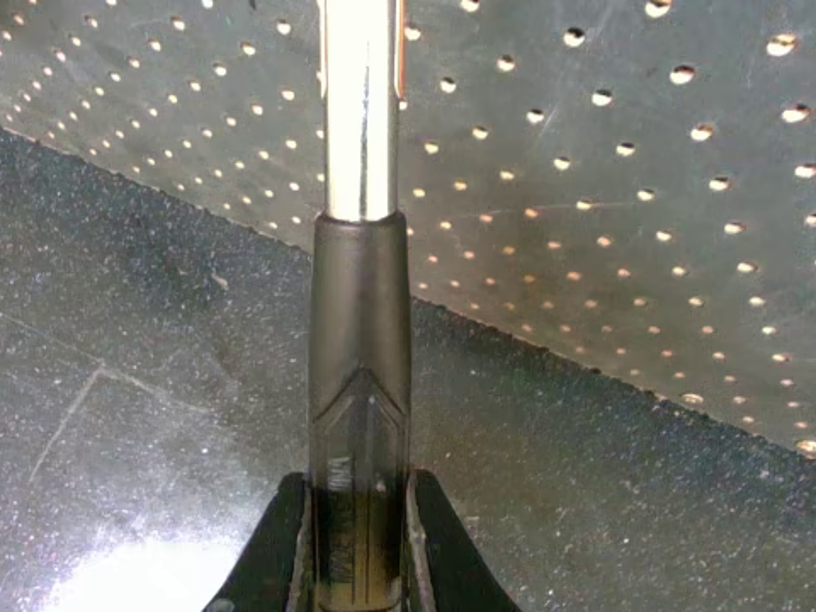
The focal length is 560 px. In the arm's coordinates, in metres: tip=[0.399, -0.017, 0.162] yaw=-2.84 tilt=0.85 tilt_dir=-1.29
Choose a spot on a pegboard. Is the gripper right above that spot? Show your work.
Pegboard: pixel (651, 143)
Going straight down, the gripper lands at: (357, 482)
Gap right in the image ≈ 0.075 m
Gap up in the image ≈ 0.087 m
Image right, in the arm's axes = (cos(yaw), sin(yaw)) = (cos(-2.84), sin(-2.84)) = (-0.955, -0.297)
Image up, in the arm's axes = (-sin(yaw), cos(yaw)) = (0.297, -0.955)
Move = gap right * image right + gap up * image up = 0.075 * (-0.955, -0.297) + 0.087 * (0.297, -0.955) = (-0.046, -0.105) m
Target = tip + move = (0.399, -0.017) + (-0.046, -0.105) = (0.353, -0.122) m
Length of the move = sqrt((-0.046)^2 + (-0.105)^2) = 0.115 m
Lined up (within 0.02 m)? 0.115 >= 0.02, so no
